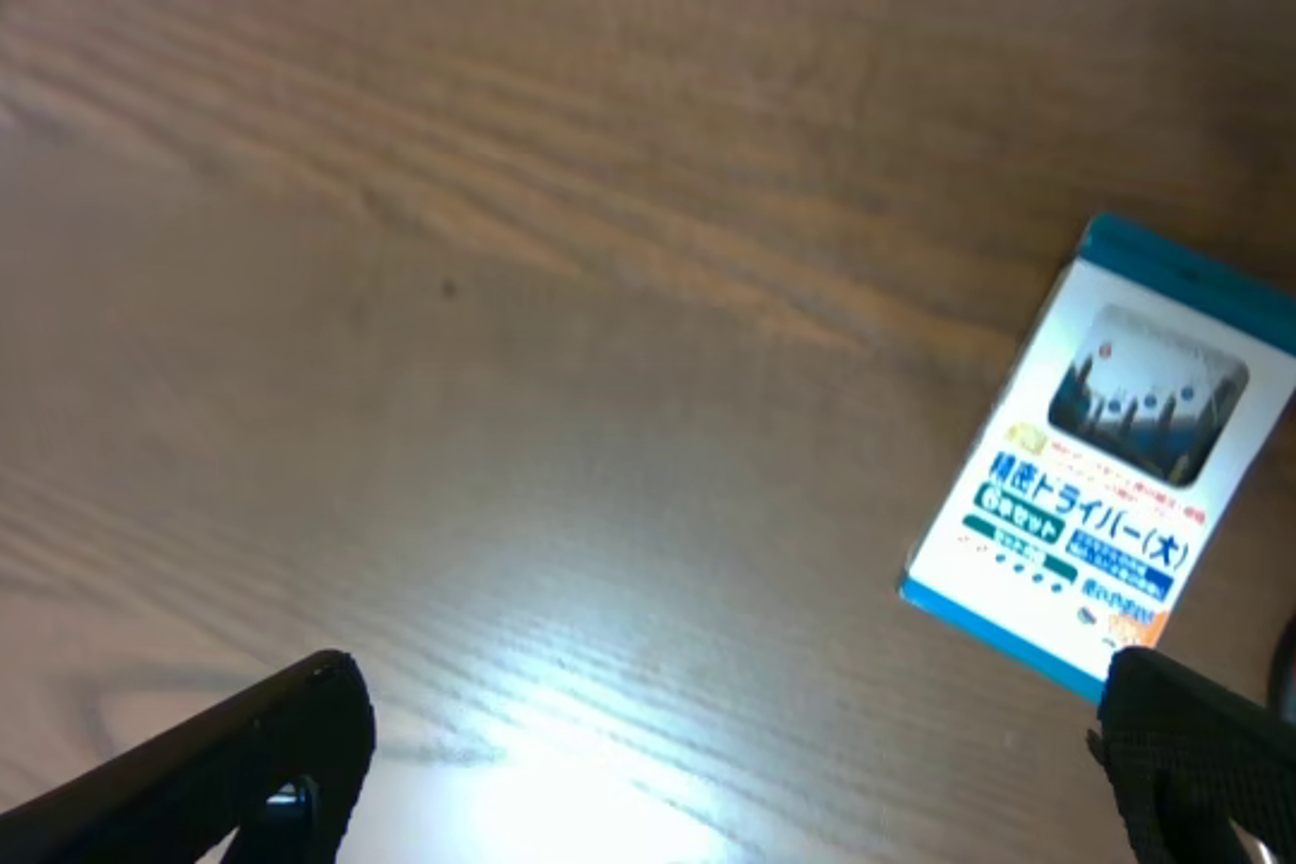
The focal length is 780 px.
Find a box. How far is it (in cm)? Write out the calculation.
Pixel: (1167, 356)
Opposite edges: (1005, 650), (1216, 263)
Span in pixels = sqrt((1216 - 1005)^2 + (650 - 263)^2) = 441 px
True span ≈ 14.6 cm
Depth = focal length * true span / span in pixels = 780 * 14.6 / 441 = 25.8 cm
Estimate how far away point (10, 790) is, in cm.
31.3
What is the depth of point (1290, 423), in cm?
25.5
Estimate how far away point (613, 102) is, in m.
0.295
